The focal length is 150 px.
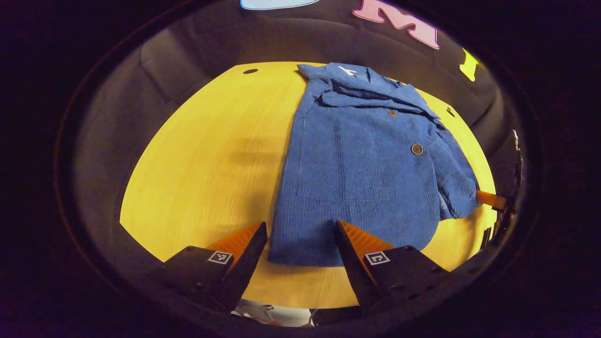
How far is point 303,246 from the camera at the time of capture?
0.139 metres

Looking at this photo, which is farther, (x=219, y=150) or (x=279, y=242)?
(x=219, y=150)

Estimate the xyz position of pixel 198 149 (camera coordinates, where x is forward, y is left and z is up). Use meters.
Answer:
(0.217, 0.178, 0.045)

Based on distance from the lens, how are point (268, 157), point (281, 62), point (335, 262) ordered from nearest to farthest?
point (335, 262), point (268, 157), point (281, 62)

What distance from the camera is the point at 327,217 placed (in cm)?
15.7

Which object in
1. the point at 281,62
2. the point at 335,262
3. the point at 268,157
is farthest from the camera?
the point at 281,62

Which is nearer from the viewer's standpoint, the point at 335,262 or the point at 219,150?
the point at 335,262

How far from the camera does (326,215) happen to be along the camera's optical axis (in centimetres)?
15.8

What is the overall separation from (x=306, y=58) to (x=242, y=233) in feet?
1.945

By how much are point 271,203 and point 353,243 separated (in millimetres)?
108

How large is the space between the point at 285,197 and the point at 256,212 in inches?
1.61

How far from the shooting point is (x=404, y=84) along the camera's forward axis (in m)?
0.363

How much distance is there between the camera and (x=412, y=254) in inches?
2.36

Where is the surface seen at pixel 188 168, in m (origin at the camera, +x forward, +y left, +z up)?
(0.198, 0.183, 0.007)

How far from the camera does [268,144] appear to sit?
0.218 m

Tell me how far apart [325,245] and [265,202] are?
9.0 cm

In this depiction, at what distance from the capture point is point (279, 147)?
0.214 m

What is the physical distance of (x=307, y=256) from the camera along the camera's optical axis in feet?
0.441

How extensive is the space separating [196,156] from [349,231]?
0.252 m

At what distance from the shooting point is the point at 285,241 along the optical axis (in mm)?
141

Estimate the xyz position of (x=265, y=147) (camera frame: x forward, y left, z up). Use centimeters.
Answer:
(21.5, 5.1, 4.2)

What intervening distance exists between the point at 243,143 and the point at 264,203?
115 mm

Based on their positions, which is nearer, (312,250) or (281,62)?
(312,250)
